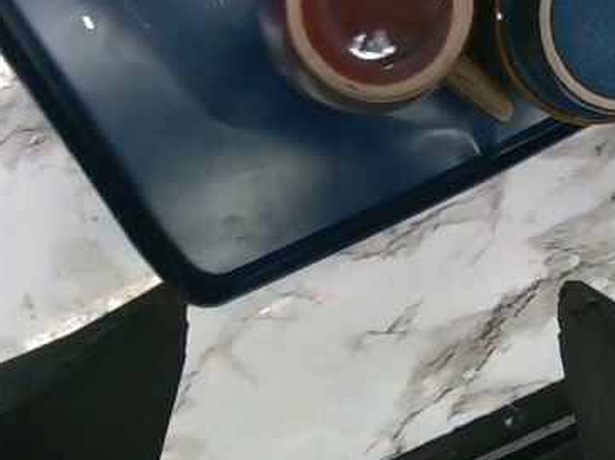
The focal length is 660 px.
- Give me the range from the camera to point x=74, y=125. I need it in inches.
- around 9.5in
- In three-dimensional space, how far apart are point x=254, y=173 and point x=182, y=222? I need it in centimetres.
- around 3.3cm
